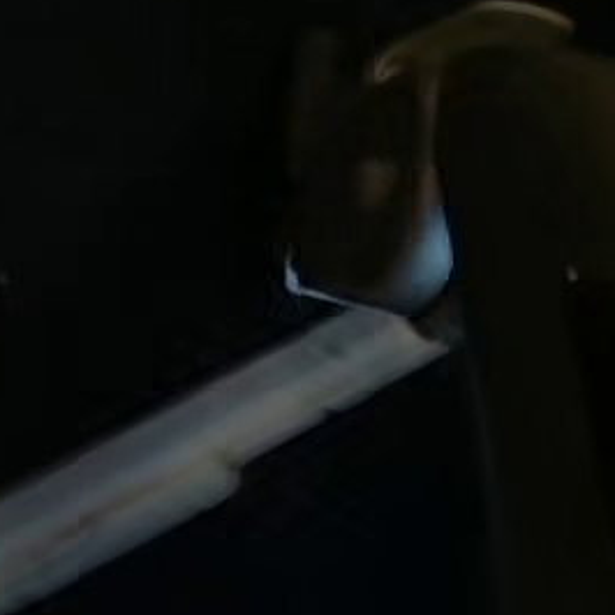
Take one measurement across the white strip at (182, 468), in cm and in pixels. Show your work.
Actual size ≈ 6.9 cm
Edge pixels: (155, 418), (205, 509)
Size in pixels = √((205 − 155)² + (509 − 418)²) = 104 px
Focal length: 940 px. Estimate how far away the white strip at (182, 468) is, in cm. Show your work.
Depth = focal length × actual size ÷ size in pixels = 940 × 6.9 ÷ 104 = 62.4 cm
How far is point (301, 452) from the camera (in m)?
0.604
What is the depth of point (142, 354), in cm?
57.9
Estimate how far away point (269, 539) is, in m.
0.608
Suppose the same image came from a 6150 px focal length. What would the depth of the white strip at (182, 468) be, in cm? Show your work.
Depth = focal length × actual size ÷ size in pixels = 6150 × 6.9 ÷ 104 = 408.0 cm
